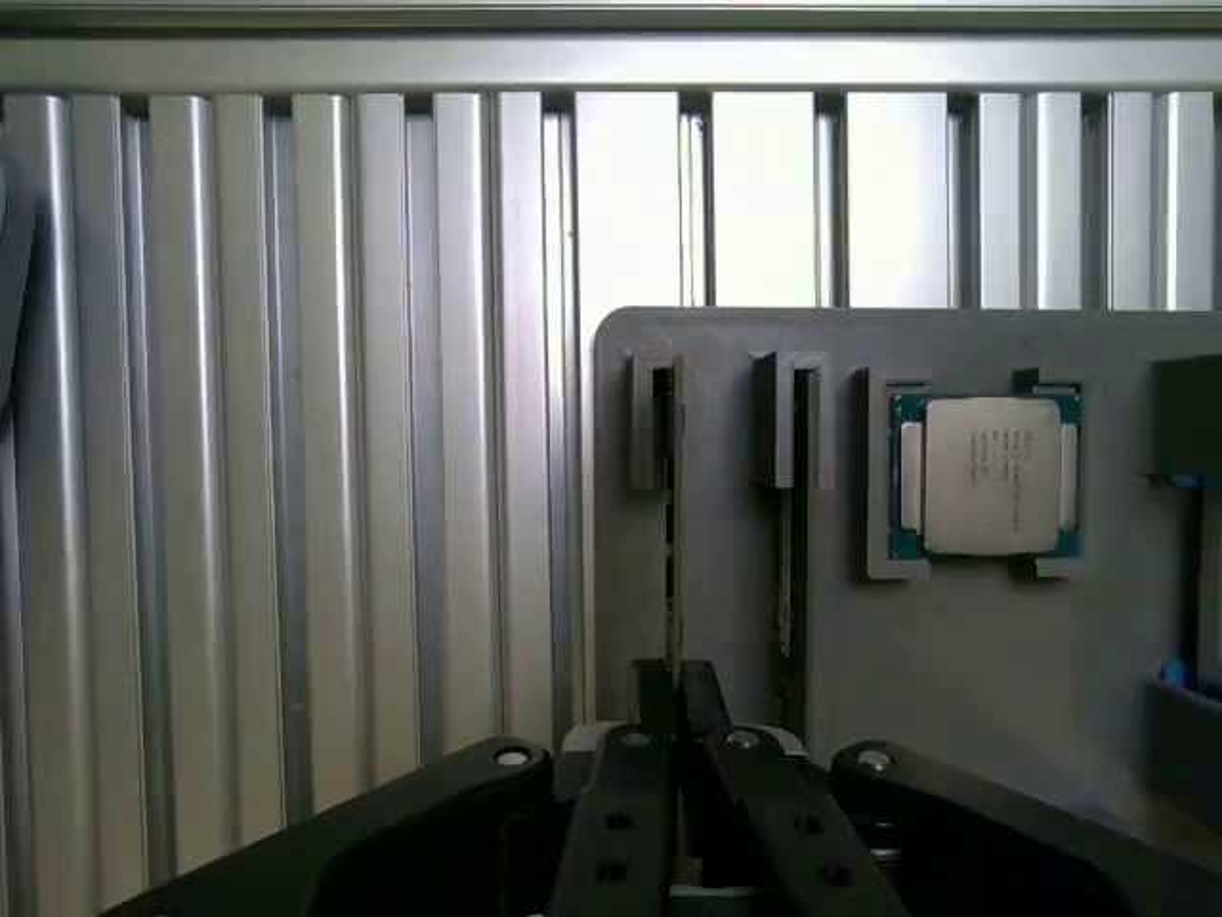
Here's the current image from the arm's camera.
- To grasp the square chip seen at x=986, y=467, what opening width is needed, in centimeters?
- 5.0 cm or so.
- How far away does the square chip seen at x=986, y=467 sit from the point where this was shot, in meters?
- The depth is 0.198 m.
